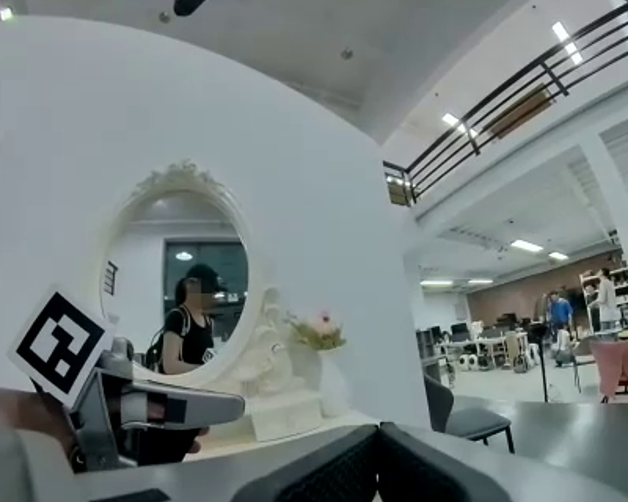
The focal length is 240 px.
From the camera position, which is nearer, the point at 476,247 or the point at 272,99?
the point at 272,99

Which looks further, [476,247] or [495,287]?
[495,287]

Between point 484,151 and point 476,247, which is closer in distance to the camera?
point 484,151

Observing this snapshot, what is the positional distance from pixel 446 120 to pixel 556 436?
5.237 m

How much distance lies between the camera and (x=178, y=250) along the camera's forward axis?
0.764m

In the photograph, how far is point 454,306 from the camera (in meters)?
3.972

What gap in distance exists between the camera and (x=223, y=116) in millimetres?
956

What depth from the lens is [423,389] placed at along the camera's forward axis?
2.568ft

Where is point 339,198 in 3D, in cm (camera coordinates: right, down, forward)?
(10.2, -21.9, 100.4)

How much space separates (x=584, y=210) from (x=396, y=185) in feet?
10.036

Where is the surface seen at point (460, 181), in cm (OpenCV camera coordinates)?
(163.8, -89.6, 245.1)

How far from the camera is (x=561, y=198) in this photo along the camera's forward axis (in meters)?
2.138

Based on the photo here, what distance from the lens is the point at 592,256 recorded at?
2.821 m

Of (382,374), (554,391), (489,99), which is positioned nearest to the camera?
(382,374)

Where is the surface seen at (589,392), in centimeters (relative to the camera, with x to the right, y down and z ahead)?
(282.9, 135.0, 110.6)

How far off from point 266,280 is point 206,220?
293mm

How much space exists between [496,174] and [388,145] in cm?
291.8

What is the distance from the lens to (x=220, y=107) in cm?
97.6

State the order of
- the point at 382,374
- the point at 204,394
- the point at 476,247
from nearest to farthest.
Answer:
the point at 204,394, the point at 382,374, the point at 476,247

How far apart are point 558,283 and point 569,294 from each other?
32.9cm

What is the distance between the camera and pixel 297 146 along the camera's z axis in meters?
1.031

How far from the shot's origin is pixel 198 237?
78.6 cm

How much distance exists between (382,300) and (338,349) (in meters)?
0.277
